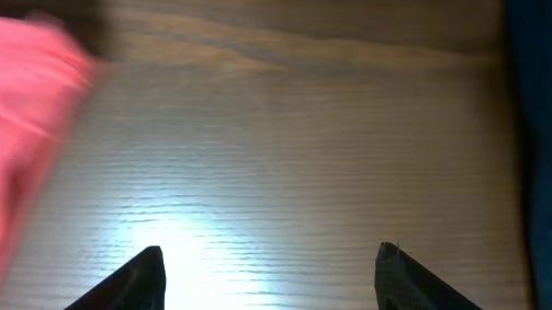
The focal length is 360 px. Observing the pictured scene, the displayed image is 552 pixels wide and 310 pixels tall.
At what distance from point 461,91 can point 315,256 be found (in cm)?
14.8

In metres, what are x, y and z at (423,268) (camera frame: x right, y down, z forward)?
(0.032, 0.025, 0.079)

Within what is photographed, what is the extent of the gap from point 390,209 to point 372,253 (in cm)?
3.3

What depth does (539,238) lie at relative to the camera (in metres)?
0.235

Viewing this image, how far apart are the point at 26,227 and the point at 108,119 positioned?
8.8 centimetres

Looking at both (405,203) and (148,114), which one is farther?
(405,203)

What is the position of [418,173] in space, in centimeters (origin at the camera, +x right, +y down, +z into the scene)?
(9.7, 1.2, 24.4)

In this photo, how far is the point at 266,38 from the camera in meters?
0.220

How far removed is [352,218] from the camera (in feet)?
0.803

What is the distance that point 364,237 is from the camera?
0.813ft

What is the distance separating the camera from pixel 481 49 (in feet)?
0.769

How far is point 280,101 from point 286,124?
0.015m

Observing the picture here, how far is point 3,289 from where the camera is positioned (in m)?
0.230

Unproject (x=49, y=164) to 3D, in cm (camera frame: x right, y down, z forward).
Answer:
(-14.3, 0.6, 22.0)

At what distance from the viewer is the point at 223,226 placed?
23.7cm

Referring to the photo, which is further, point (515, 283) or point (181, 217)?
point (515, 283)

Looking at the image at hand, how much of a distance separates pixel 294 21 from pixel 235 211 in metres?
0.128

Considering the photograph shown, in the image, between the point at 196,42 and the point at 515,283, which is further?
the point at 515,283

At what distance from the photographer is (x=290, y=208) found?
0.239m

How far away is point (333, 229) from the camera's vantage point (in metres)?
0.245

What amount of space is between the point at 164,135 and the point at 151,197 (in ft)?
0.137
